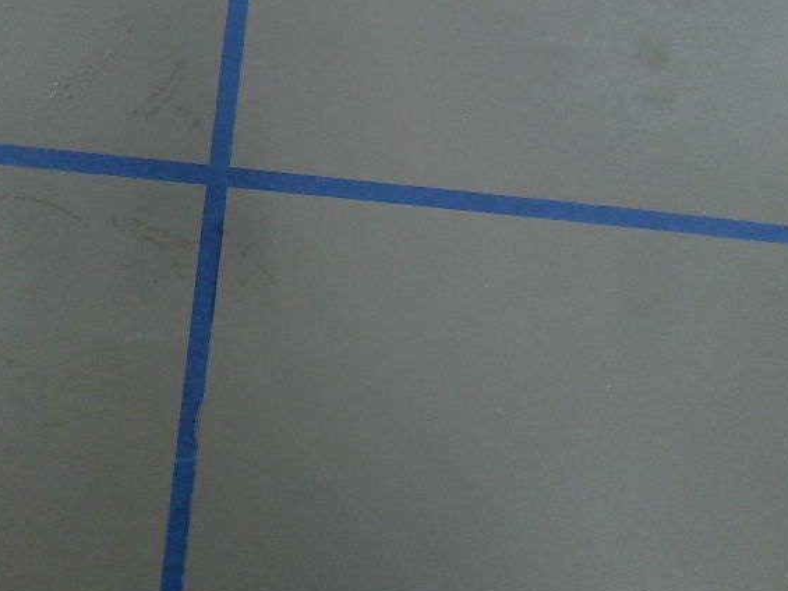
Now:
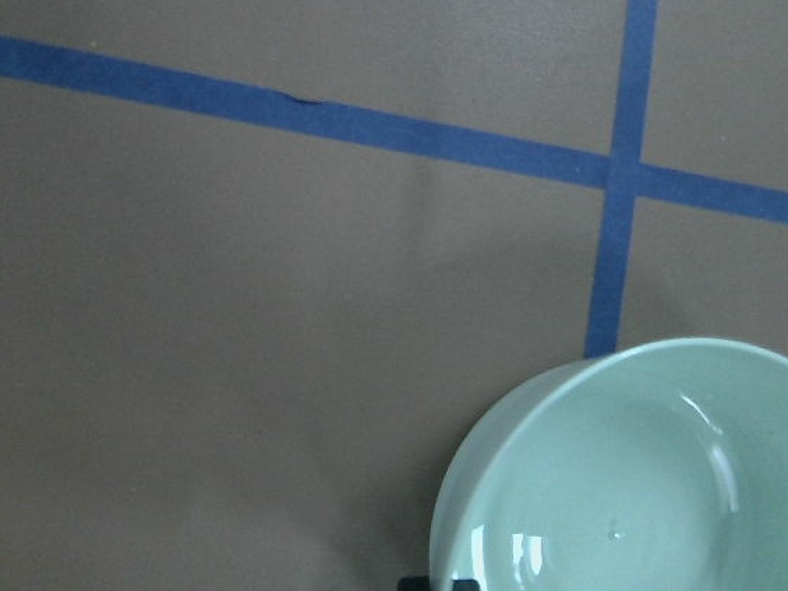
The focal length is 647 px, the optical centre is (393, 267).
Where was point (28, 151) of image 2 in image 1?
[689, 265]
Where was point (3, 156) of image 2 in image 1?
[679, 268]
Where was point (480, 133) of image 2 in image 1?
out of view
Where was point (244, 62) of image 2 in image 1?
[775, 213]
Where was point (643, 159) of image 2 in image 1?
out of view
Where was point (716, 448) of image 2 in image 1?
out of view
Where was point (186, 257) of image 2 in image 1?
[761, 310]
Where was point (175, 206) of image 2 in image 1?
[753, 286]
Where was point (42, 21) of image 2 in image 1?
[688, 204]
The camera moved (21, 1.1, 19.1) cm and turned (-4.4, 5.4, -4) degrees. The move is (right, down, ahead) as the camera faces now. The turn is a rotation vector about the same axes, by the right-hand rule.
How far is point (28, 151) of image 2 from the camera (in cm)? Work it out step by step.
In image 1: (689, 265)
Lens distortion: small
Corrected for the turn = (689, 265) rotated by (4.4, -5.4, 4) degrees = (620, 234)
Shift in x = 620 - 28 = 592 px
Pixels from centre = 620 - 393 = 227 px
Depth = (focal length * move right - pixels from centre * move ahead) / shift = (647 * 21 - 227 * 19.1) / 592 = (13587 - 4335.7) / 592 = 9251.3 / 592 = 15.6 cm
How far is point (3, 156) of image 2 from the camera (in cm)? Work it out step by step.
In image 1: (679, 268)
Lens distortion: small
Corrected for the turn = (679, 268) rotated by (4.4, -5.4, 4) degrees = (610, 236)
Shift in x = 610 - 3 = 607 px
Pixels from centre = 610 - 393 = 217 px
Depth = (focal length * move right - pixels from centre * move ahead) / shift = (647 * 21 - 217 * 19.1) / 607 = (13587 - 4144.7) / 607 = 9442.3 / 607 = 15.6 cm
